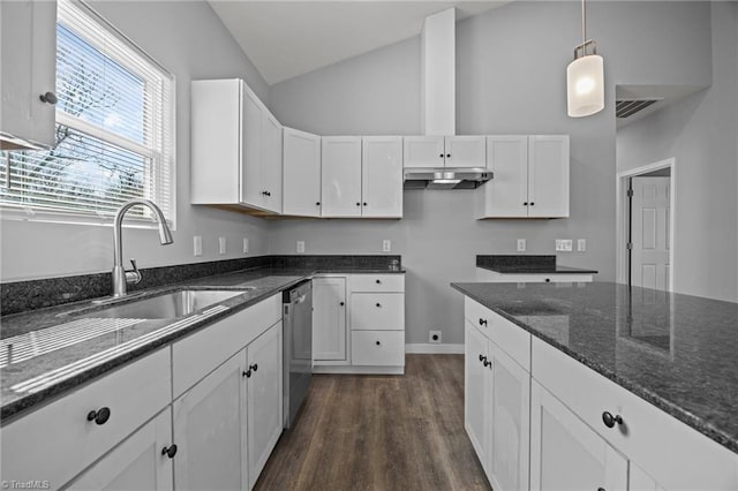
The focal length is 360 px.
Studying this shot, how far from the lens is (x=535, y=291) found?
5.88ft

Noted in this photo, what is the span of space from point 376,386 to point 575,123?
3.35 m

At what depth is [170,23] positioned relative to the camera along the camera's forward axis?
2.10 metres

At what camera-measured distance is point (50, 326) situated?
41.2 inches

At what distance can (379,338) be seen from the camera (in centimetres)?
326

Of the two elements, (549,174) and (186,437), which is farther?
(549,174)

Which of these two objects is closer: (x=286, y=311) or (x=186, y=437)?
(x=186, y=437)

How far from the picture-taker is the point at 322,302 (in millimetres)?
3254

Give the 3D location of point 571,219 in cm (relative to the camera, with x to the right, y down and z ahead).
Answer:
(217, -28, 383)

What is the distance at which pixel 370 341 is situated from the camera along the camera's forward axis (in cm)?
326

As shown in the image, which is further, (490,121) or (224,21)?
(490,121)

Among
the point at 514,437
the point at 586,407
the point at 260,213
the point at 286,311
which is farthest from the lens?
the point at 260,213

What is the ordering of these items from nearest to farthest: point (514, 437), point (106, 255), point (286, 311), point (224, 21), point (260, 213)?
1. point (514, 437)
2. point (106, 255)
3. point (286, 311)
4. point (224, 21)
5. point (260, 213)

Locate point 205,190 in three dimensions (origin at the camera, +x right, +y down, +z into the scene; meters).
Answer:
(-1.07, -0.36, 2.34)

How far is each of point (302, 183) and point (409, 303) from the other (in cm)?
170

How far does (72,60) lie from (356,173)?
2.32 metres

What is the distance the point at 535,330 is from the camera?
1.08 m

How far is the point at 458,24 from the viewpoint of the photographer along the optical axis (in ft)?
12.6

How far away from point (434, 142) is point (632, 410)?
310 cm

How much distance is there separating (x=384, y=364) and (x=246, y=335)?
76.6 inches

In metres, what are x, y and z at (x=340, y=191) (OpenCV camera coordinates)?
(-0.28, -0.53, 3.54)

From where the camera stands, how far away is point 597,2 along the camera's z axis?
149 inches

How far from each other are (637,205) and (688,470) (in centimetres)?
550
